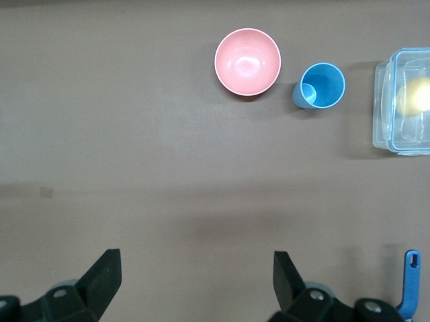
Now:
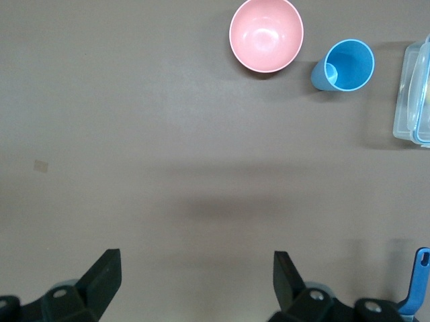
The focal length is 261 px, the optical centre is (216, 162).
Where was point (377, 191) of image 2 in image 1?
[364, 199]
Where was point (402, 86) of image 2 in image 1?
[375, 100]
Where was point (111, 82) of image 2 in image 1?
[110, 112]
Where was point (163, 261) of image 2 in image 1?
[164, 278]
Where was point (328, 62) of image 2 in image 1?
[306, 82]
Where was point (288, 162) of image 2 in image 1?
[277, 175]
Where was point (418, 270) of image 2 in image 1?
[408, 272]
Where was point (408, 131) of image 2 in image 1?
[384, 141]
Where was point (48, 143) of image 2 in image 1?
[53, 171]
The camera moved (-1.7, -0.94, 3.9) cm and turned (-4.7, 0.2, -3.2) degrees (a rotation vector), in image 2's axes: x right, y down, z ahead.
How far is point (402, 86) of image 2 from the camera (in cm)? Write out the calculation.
Match in image 1: (375, 100)
Lens distortion: small
Without the rotation = (375, 100) rotated by (4.7, -0.2, 3.2) degrees = (381, 86)
Parallax in x = 381 − 402 = -21 px
Pixels from centre = 381 − 216 = 165 px
Depth = (focal length × move right − pixels from centre × move ahead) ÷ parallax = (261 × (-1.7) − 165 × 3.9) ÷ (-21) = (-443.7 − 643.5) ÷ (-21) = -1087.2 ÷ (-21) = 51.8 cm
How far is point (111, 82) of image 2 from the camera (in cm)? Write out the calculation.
Match in image 1: (110, 112)
Lens distortion: small
Without the rotation = (110, 112) rotated by (4.7, -0.2, 3.2) degrees = (110, 83)
Parallax in x = 110 − 111 = -1 px, too small to triangulate
Depth by eye ≈ 53.9 cm
